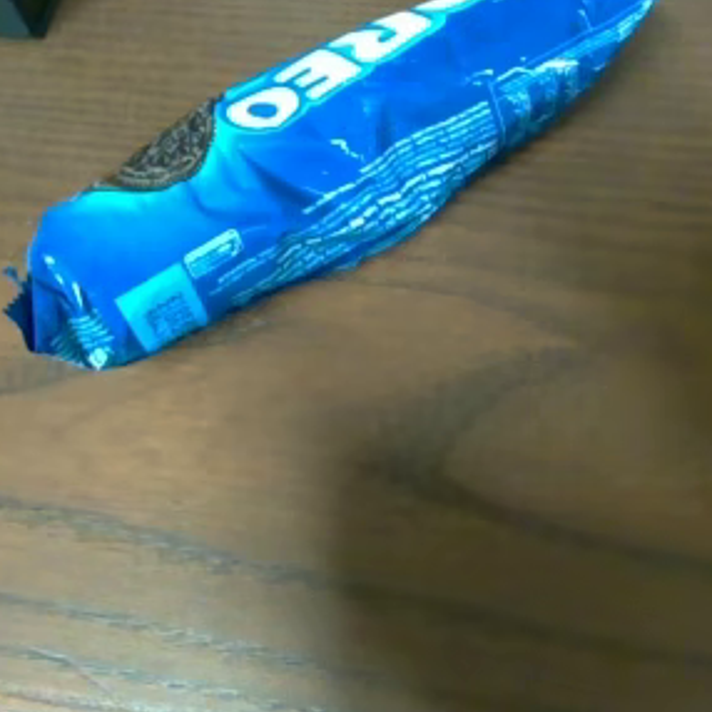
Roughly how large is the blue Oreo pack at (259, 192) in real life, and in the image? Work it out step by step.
Real size ≈ 17.2 cm
Edge pixels: (8, 311), (651, 7)
Size in pixels = √((651 - 8)² + (311 - 7)²) = 711 px
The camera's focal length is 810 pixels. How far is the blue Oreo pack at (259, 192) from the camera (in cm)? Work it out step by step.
Depth = focal length × real size / size in pixels = 810 × 17.2 / 711 = 19.6 cm
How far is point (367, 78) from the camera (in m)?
0.196
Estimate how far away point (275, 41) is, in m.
0.253
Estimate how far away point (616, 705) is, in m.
0.176
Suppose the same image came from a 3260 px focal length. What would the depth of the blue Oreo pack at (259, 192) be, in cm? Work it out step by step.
Depth = focal length × real size / size in pixels = 3260 × 17.2 / 711 = 78.9 cm
